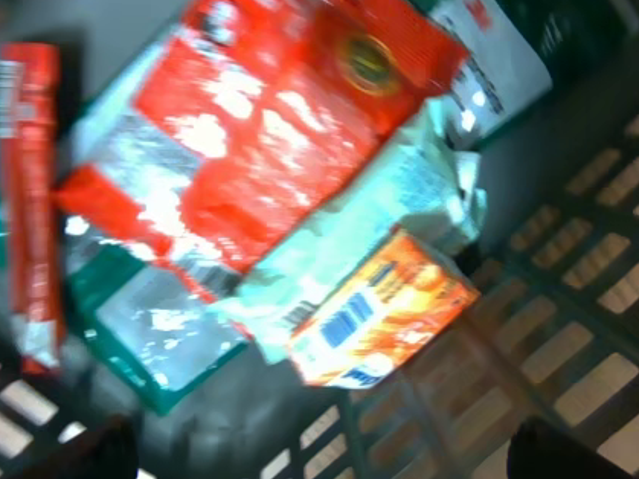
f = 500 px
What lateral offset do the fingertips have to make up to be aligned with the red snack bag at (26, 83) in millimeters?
126 millimetres left.
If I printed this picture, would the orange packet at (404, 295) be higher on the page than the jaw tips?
Yes.
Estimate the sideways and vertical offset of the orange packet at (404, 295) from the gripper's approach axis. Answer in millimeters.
36 millimetres right, then 29 millimetres down.
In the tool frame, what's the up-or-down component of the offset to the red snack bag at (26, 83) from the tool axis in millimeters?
50 millimetres up.
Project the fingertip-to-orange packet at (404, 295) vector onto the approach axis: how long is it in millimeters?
110 millimetres.
